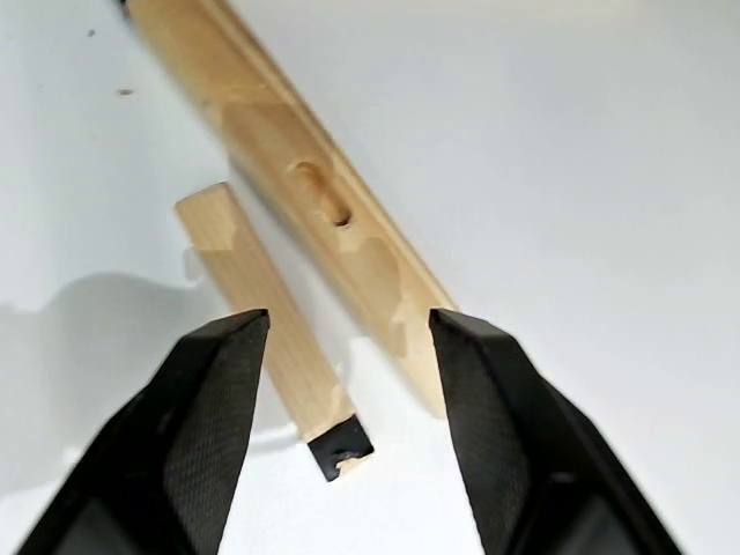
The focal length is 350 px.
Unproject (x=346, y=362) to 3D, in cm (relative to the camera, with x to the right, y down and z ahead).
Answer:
(-0.7, 2.9, 15.8)

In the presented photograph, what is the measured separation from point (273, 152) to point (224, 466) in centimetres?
11.6

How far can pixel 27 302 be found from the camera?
0.141m

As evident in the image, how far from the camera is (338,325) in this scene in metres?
0.158

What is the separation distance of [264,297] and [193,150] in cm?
7.2

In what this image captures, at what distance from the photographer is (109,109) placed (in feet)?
0.494

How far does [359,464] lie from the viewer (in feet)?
0.505

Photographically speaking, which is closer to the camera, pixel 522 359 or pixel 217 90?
pixel 522 359

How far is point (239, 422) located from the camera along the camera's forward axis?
83 mm

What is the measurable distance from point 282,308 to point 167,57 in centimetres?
11.2

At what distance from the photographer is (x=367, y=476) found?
0.504 feet

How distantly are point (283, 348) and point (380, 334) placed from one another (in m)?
0.043

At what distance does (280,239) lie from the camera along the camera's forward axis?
0.510 feet

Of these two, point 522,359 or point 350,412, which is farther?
point 350,412

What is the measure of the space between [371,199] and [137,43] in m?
0.126

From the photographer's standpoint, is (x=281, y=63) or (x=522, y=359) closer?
(x=522, y=359)

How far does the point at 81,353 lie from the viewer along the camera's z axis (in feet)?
0.469

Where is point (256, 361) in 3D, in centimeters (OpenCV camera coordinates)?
(-2.9, 1.8, 9.7)

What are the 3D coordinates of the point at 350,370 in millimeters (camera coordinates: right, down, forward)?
(-5, 33, 158)

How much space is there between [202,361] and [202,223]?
0.099 metres

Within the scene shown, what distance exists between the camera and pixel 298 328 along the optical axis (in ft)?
0.505
